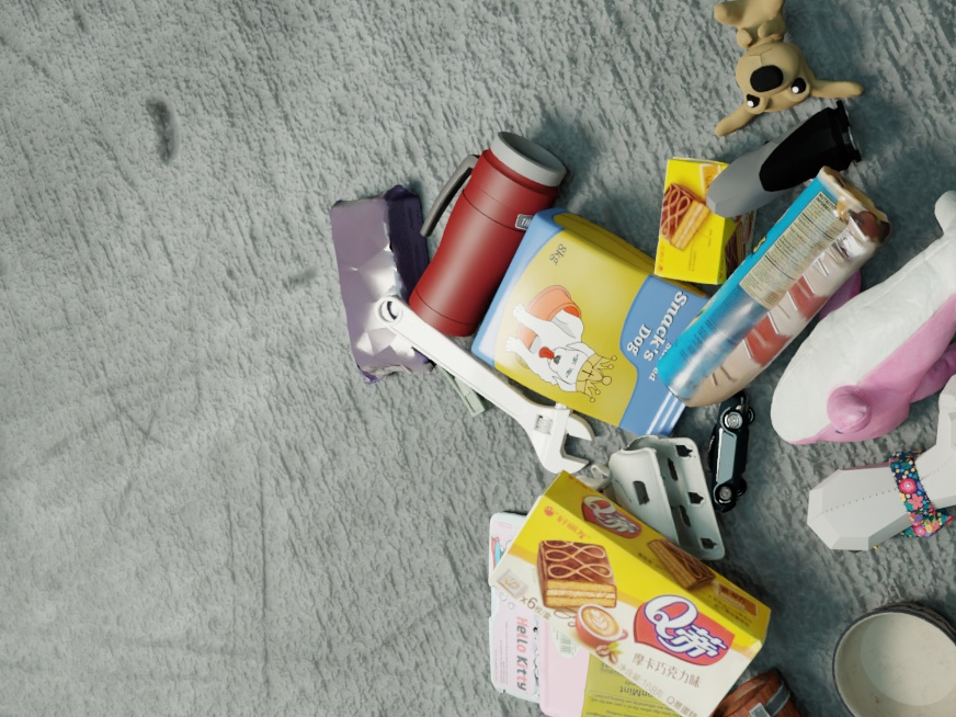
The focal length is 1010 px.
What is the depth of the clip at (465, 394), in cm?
106.5
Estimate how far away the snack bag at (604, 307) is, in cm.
95.6
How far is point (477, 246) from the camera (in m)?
0.97
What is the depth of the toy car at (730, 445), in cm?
93.2
